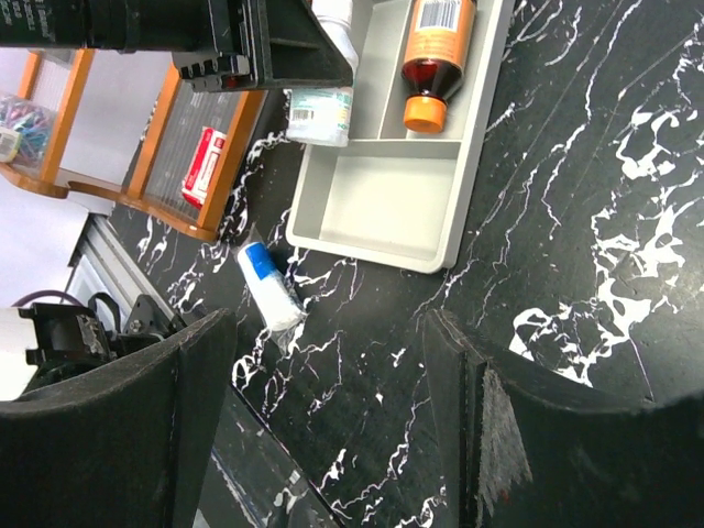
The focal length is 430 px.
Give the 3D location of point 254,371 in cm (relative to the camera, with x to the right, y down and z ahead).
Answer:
(-9.2, 9.7, 40.6)

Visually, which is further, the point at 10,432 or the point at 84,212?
the point at 84,212

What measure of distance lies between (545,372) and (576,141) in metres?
0.229

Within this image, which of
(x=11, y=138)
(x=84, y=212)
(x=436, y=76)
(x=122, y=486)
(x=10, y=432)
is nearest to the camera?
(x=10, y=432)

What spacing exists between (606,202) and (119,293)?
57.4cm

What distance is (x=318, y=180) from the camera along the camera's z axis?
37.0 centimetres

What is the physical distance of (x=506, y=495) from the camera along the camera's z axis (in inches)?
3.06

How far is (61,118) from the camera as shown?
35.7 centimetres

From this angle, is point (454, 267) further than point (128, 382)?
Yes

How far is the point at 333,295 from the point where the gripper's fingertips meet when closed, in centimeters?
21.4

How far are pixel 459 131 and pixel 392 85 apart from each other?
6.1cm

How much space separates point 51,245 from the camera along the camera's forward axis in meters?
0.641

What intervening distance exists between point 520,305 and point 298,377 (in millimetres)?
196

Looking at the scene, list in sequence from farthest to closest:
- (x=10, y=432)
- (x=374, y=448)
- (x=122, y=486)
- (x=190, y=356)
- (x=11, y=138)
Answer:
(x=11, y=138) > (x=374, y=448) > (x=190, y=356) > (x=122, y=486) > (x=10, y=432)

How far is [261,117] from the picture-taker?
0.454 m

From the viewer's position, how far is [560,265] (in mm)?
264

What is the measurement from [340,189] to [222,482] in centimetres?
29.5

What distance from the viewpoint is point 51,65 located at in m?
0.402

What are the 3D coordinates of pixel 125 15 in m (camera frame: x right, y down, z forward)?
(-0.111, -0.123, 0.209)

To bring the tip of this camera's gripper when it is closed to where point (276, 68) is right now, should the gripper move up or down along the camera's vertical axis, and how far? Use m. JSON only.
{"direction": "up", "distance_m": 0.134}

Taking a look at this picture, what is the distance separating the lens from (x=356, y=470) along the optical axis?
0.326m

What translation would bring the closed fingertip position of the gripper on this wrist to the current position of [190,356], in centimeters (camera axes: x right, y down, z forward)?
(-3.1, 0.5, -4.5)

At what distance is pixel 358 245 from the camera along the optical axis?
1.167ft

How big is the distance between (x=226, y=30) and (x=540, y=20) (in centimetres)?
21.1

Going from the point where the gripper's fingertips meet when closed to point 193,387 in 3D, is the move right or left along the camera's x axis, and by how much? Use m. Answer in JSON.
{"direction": "left", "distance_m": 0.031}

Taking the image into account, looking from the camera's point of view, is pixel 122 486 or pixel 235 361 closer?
pixel 122 486

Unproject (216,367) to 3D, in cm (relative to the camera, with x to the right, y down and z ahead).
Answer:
(-4.0, 2.9, 12.5)
